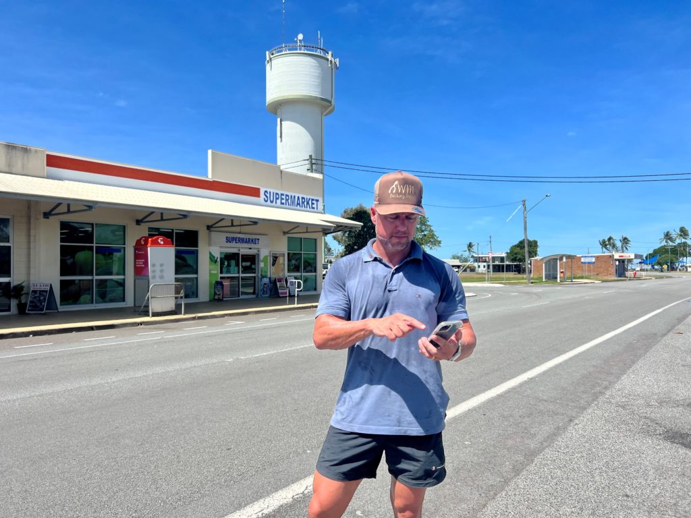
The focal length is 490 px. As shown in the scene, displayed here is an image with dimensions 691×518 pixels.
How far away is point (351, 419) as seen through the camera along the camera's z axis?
7.02ft

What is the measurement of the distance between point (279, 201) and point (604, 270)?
63.0 meters

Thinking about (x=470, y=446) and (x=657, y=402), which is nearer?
(x=470, y=446)

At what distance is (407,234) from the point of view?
221 cm

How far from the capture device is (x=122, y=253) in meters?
16.9

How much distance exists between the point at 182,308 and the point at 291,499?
12951 millimetres

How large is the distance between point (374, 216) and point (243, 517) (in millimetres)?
2073

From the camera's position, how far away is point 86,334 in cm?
1155

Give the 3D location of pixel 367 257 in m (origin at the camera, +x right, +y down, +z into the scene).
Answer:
(0.10, 0.00, 2.29)

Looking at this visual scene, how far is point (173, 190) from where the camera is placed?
1859cm

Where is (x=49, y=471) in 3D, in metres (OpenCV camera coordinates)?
(-2.22, 1.60, 3.67)

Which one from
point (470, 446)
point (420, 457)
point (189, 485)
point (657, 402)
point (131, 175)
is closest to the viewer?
point (420, 457)

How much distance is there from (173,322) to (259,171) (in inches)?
391

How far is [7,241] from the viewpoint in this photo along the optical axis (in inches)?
567

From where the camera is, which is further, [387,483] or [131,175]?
[131,175]

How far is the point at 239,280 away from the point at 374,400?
19.6 meters

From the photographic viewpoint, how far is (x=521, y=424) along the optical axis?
15.8ft

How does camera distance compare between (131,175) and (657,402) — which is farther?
(131,175)

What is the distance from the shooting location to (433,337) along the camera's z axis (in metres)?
1.95

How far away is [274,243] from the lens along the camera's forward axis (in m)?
22.7

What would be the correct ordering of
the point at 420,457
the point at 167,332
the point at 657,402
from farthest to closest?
the point at 167,332
the point at 657,402
the point at 420,457

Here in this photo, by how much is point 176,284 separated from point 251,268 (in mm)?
5800

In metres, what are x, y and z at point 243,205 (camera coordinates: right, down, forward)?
(-4.35, -2.30, 20.91)
